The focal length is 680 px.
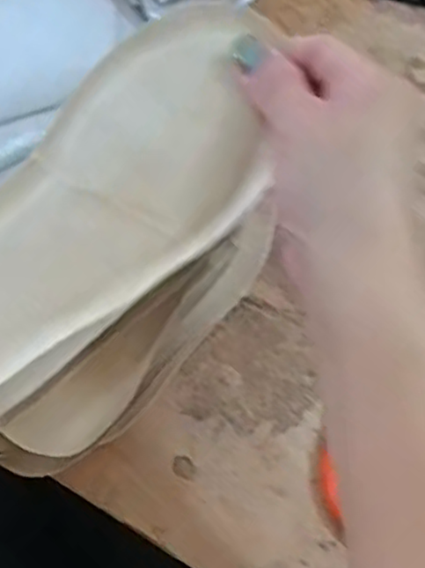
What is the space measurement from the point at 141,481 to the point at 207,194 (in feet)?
0.55

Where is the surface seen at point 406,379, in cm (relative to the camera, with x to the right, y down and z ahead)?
(7.3, 3.8, 26.9)

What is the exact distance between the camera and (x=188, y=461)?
0.39 meters

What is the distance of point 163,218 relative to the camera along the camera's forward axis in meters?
0.31

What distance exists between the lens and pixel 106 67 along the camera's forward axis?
0.32 metres

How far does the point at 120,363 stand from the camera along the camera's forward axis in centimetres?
34.9

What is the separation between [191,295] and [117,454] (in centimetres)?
10.2

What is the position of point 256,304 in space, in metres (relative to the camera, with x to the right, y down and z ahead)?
(0.027, 0.015, 0.444)

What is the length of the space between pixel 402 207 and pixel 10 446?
0.22 m

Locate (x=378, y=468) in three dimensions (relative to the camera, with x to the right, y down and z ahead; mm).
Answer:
(67, 76, 279)

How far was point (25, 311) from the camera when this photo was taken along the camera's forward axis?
0.29 meters

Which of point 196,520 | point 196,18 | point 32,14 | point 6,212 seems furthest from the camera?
point 32,14

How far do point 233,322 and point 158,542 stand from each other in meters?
0.14

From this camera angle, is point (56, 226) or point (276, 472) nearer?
point (56, 226)

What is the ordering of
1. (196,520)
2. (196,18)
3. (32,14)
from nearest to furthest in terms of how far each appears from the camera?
(196,18) → (196,520) → (32,14)

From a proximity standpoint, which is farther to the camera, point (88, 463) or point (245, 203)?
point (88, 463)

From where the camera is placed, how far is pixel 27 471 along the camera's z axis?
34.9 cm

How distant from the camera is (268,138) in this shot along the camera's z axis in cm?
31.6

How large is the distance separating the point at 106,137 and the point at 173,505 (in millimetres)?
200

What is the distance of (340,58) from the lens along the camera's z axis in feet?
1.04

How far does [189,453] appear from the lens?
0.39 meters

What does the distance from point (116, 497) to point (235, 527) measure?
0.07 metres

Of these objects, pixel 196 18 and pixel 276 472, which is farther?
pixel 276 472
